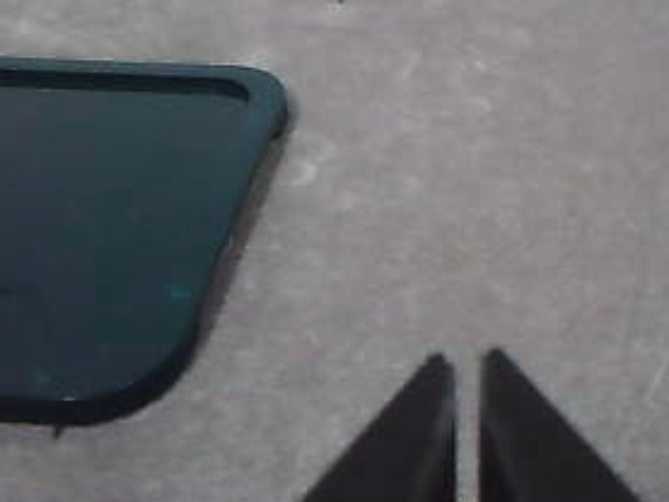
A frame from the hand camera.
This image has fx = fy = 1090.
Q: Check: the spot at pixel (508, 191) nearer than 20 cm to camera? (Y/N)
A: N
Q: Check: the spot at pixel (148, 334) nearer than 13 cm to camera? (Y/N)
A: N
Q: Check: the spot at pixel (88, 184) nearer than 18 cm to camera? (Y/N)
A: N
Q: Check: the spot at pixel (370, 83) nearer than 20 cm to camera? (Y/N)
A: N
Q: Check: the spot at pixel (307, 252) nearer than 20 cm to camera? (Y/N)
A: N
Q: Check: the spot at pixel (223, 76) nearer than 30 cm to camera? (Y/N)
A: N
